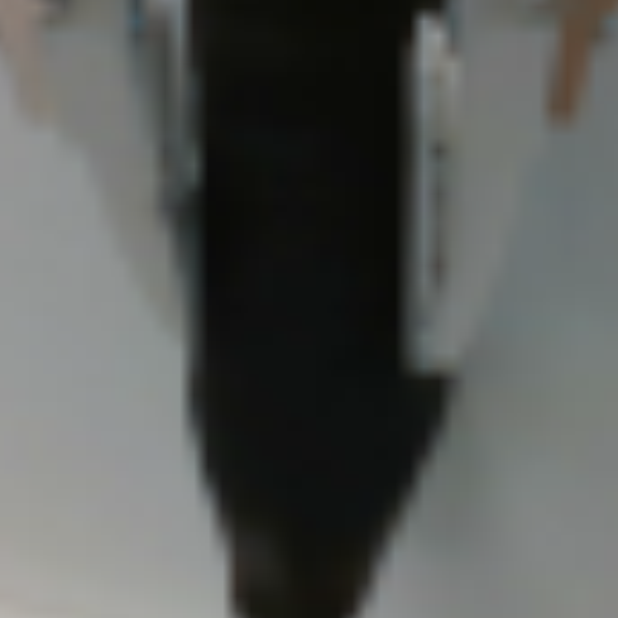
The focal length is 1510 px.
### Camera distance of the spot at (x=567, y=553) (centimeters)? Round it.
Roughly 33 centimeters from the viewpoint.

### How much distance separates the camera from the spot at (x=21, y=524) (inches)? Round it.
Close to 14 inches.

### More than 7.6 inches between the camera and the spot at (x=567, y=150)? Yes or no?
yes

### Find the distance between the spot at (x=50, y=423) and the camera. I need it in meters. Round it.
Its depth is about 0.34 meters.

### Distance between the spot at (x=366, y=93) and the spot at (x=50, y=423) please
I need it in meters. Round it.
About 0.18 meters apart.

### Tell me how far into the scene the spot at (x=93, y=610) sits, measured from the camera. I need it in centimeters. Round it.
37 centimeters.

